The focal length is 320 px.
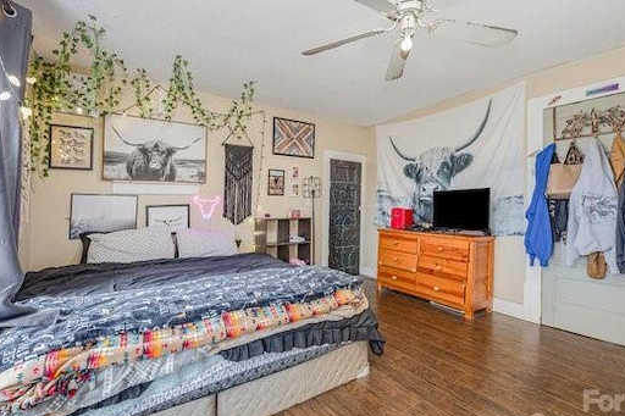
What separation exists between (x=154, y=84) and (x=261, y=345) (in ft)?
10.00

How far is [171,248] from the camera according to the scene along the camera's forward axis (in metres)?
3.11

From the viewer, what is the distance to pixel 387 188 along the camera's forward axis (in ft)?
15.7

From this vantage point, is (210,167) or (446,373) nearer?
(446,373)

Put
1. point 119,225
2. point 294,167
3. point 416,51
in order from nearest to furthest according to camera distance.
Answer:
point 416,51 < point 119,225 < point 294,167

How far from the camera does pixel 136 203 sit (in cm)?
338

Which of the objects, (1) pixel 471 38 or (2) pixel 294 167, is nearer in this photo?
(1) pixel 471 38

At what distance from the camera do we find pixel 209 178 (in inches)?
150

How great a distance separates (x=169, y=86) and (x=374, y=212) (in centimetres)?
328

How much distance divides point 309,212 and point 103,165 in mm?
2530

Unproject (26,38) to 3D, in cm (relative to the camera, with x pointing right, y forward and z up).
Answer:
(-167, 188, 99)

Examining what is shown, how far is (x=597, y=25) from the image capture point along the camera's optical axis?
2.23 m

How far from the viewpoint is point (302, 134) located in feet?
14.9

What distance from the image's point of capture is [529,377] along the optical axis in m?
2.18

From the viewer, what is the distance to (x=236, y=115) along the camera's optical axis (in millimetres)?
3987

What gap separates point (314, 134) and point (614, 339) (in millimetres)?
3886

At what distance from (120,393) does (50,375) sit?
29cm

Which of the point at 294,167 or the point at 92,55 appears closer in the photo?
the point at 92,55

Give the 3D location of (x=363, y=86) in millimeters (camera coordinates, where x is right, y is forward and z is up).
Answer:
(554, 3437, 1333)

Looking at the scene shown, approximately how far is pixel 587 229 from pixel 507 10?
1954 millimetres

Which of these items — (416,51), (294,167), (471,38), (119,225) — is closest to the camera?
(471,38)

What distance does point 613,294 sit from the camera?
2.69m

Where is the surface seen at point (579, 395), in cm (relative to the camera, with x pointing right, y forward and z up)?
(165, 197, -116)
